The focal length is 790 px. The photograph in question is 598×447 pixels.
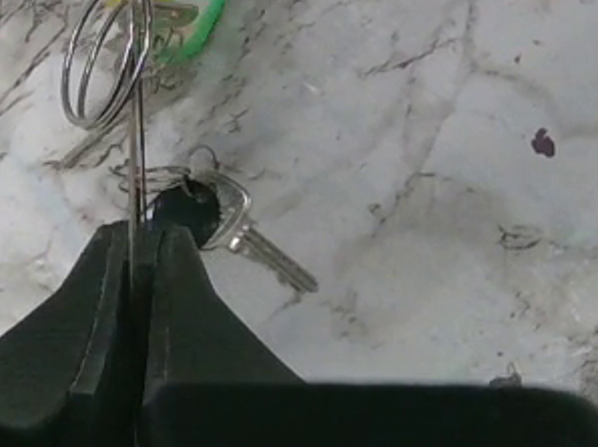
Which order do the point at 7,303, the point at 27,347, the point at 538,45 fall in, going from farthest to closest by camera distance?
the point at 538,45
the point at 7,303
the point at 27,347

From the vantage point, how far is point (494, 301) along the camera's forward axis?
0.880 ft

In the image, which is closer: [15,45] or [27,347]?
[27,347]

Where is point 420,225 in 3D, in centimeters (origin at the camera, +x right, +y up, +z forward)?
(3.9, 0.0, 26.8)

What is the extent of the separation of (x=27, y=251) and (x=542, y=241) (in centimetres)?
17.0

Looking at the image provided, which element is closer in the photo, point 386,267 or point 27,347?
point 27,347

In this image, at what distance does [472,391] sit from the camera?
36 mm

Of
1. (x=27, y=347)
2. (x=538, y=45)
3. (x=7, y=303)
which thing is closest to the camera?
(x=27, y=347)

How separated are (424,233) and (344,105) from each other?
0.050m

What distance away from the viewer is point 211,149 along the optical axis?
0.264 meters

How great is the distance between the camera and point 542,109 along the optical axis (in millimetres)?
276

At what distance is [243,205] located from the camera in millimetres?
263

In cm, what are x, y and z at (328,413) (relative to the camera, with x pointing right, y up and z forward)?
(0.1, -0.8, 3.4)

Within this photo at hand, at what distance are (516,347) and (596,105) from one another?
0.086 m

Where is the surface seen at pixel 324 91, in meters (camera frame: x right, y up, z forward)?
(0.008, 0.045, 0.269)

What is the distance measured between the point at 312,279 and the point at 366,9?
9.5 centimetres

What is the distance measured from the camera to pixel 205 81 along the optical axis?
0.871 feet

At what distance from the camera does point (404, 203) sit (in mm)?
268

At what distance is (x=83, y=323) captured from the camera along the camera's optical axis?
92mm

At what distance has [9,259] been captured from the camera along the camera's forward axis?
254 millimetres

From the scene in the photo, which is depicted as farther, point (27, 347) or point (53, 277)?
point (53, 277)

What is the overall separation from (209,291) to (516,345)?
7.21 inches

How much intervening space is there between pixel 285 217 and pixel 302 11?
0.072 meters
